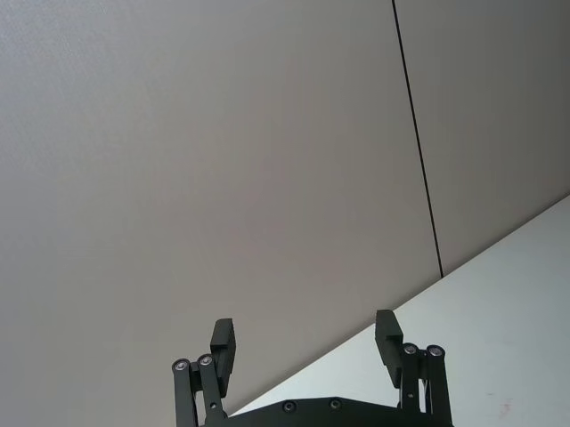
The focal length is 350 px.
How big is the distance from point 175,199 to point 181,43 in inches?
6.31

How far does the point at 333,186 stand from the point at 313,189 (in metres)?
0.029

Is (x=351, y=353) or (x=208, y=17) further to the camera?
(x=351, y=353)

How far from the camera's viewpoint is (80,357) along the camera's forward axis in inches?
14.17

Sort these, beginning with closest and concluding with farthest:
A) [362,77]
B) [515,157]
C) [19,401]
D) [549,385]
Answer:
[549,385], [19,401], [362,77], [515,157]

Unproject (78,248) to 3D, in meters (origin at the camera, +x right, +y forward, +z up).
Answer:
(-0.203, 0.344, -0.033)

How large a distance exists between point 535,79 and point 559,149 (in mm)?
155

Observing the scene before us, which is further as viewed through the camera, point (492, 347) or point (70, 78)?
point (492, 347)

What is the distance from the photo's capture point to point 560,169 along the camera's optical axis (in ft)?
2.196

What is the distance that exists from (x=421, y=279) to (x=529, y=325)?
18.4 centimetres

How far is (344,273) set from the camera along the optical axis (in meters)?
0.485

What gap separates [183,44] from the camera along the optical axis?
1.162 ft

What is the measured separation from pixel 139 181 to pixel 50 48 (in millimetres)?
138

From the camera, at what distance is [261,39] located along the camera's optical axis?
38.7cm

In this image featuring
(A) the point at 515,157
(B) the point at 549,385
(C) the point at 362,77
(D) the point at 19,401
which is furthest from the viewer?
(A) the point at 515,157

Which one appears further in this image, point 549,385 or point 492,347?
point 492,347

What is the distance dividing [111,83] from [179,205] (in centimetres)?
13.5

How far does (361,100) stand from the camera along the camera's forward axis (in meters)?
0.453

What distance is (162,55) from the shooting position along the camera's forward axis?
348 millimetres

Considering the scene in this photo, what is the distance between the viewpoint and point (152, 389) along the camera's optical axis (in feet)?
1.301

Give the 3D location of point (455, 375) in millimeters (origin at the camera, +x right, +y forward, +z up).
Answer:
(165, 334, -155)

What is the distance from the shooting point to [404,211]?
51.5 cm

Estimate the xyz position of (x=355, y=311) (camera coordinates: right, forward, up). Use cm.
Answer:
(10.3, 50.5, -13.9)
